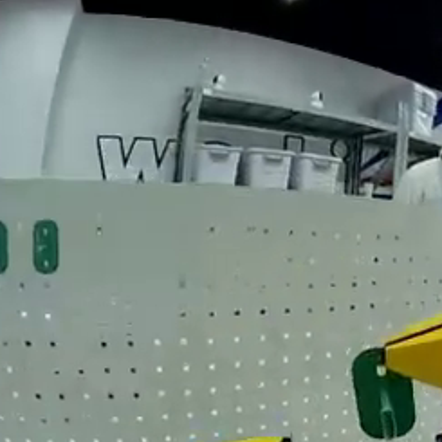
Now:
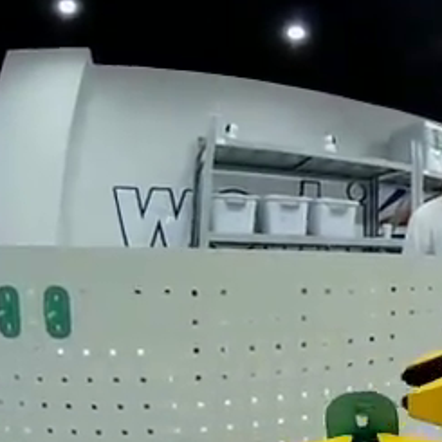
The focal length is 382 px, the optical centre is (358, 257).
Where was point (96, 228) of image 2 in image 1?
[78, 177]
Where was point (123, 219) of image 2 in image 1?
[105, 167]
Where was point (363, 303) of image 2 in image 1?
[348, 249]
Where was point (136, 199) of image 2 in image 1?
[119, 148]
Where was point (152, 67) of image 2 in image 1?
[142, 17]
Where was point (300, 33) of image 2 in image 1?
out of view
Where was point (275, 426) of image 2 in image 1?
[256, 367]
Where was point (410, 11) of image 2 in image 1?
out of view
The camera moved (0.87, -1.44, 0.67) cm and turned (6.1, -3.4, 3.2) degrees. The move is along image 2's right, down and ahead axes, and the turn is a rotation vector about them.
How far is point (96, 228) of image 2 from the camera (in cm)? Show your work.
Match in image 1: (78, 177)
Lens distortion: too large to triangulate
Depth ~ 218.5 cm
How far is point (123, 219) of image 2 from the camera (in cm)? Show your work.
Match in image 1: (105, 167)
Lens distortion: too large to triangulate
Depth ~ 229.1 cm
